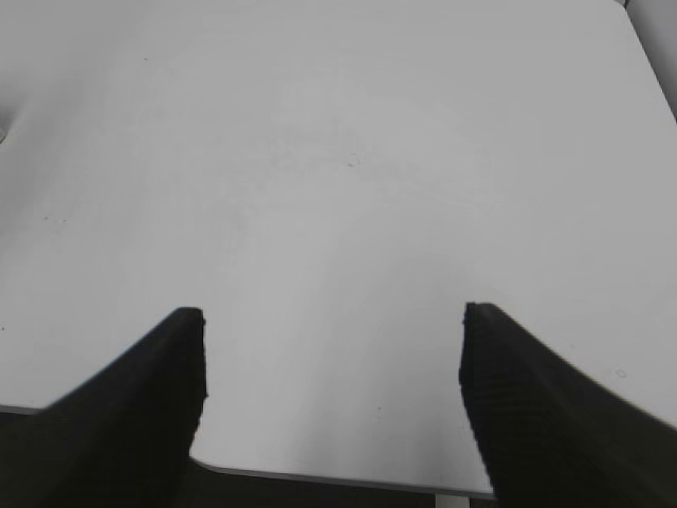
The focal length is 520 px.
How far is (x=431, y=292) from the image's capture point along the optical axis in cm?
40.3

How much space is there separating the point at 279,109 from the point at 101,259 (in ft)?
0.74

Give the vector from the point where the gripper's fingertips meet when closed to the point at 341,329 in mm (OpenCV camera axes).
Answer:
(1, 45, 262)

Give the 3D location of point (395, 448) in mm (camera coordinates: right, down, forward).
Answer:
(35, 137, 334)

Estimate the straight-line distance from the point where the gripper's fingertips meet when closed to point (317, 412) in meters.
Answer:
0.24

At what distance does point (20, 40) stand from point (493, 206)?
1.781 ft

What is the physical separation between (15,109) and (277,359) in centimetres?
37.9

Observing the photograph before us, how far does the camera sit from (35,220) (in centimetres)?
43.5

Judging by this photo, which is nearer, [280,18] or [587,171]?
[587,171]

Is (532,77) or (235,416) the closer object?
(235,416)

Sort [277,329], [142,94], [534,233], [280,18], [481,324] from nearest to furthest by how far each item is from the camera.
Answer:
[481,324] → [277,329] → [534,233] → [142,94] → [280,18]

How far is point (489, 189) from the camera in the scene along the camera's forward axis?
46.9 cm

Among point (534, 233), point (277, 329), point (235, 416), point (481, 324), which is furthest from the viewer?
point (534, 233)

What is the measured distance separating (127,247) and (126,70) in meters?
0.24

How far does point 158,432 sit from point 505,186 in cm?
42.7

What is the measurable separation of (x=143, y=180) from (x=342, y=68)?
0.24m

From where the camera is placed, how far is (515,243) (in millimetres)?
433

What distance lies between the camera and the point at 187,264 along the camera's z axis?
41.3 cm

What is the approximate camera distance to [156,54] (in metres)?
0.57

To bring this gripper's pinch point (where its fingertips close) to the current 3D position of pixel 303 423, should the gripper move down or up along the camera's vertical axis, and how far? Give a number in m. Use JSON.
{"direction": "down", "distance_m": 0.099}

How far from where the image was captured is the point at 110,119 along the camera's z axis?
512 mm

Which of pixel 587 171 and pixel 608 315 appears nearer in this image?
pixel 608 315

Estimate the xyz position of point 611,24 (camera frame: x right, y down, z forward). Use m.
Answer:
(0.326, -0.253, 0.630)

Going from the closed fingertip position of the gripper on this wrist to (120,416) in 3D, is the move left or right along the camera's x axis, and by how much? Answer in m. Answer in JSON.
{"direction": "left", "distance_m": 0.031}

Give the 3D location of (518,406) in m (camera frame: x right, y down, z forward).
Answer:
(0.031, 0.030, 0.090)

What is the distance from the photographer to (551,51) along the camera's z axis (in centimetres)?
59.5

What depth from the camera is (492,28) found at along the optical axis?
2.035 ft
